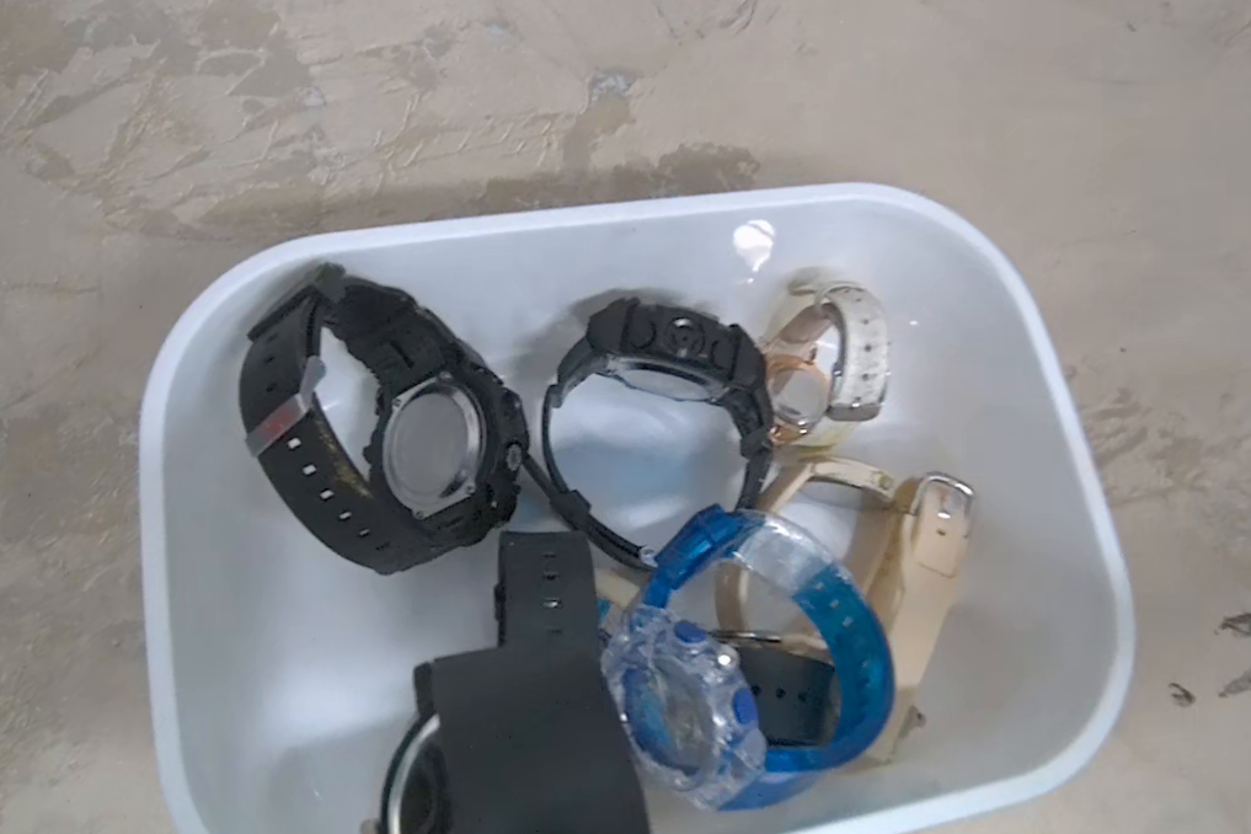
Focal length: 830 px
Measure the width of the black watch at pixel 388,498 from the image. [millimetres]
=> Around 74 mm, I'd say.
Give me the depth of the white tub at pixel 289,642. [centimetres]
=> Looks like 25 cm.
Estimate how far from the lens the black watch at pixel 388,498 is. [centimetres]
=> 20 cm or so.
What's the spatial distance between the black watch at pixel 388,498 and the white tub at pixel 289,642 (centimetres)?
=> They're about 7 cm apart.
